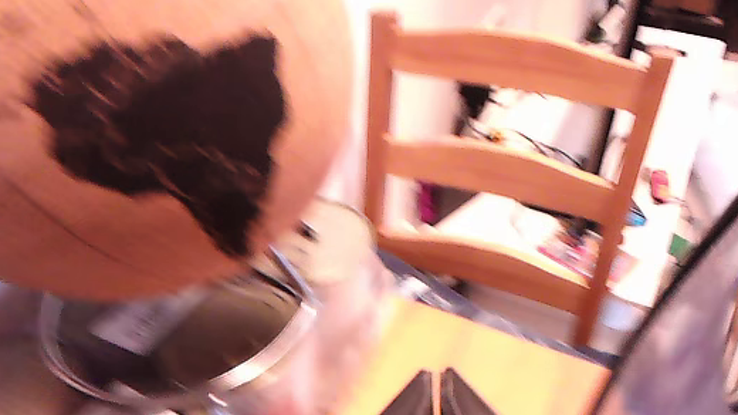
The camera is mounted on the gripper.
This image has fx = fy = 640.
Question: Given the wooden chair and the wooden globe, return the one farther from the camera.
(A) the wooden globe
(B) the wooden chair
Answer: B

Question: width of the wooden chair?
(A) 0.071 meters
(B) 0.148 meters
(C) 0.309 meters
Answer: C

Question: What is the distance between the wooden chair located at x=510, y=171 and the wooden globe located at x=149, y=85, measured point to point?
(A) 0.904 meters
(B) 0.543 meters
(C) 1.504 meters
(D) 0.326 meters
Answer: B

